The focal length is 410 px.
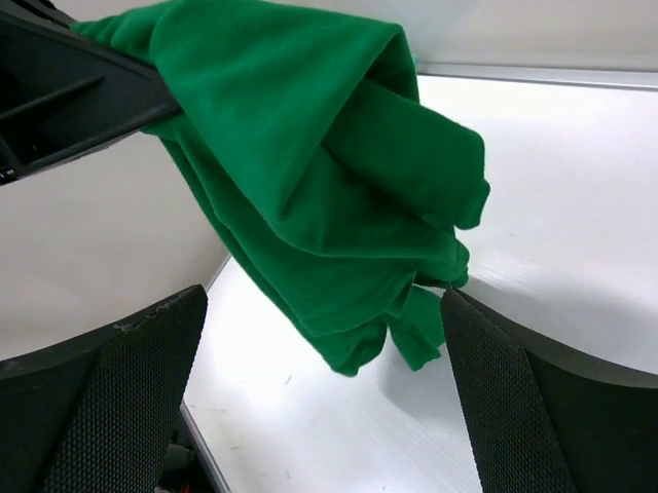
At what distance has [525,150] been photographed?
0.511m

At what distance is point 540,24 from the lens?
495mm

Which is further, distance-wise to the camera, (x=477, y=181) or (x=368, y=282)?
(x=368, y=282)

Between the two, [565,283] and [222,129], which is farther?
[565,283]

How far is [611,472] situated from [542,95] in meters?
0.576

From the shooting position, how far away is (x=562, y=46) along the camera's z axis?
0.507 metres

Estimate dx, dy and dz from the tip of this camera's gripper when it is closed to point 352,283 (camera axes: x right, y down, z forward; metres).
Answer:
(0.013, 0.001, 0.052)

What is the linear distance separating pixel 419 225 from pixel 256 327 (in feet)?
1.745

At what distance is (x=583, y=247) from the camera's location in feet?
1.377

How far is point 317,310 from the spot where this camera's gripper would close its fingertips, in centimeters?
5.1

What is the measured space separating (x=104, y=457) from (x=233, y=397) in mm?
582

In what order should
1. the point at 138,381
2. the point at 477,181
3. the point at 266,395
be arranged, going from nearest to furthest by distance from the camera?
the point at 138,381, the point at 477,181, the point at 266,395

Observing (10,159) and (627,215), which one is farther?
(627,215)

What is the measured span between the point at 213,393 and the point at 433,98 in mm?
603

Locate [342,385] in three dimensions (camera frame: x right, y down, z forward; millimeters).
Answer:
(6, 184, 520)

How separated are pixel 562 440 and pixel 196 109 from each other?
0.482ft

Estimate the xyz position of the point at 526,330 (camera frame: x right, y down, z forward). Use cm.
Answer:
(4.8, 2.2, 10.2)

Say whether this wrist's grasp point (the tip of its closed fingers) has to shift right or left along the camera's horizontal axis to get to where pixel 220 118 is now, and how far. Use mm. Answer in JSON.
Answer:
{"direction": "left", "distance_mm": 36}

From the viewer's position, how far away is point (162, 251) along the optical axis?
2.544 ft

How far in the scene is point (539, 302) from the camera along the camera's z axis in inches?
16.62

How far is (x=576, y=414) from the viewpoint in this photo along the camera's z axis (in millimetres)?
65

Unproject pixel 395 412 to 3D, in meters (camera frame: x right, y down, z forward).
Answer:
(0.066, 0.194, 0.462)

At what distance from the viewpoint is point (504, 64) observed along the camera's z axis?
597 millimetres

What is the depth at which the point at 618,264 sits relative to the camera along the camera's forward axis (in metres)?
0.393

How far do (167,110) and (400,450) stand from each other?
1.369 feet

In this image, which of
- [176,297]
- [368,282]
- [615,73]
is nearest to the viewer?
[176,297]

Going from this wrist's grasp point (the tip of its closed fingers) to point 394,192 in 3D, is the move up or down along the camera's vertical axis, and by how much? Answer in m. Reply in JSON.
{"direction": "up", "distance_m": 0.040}
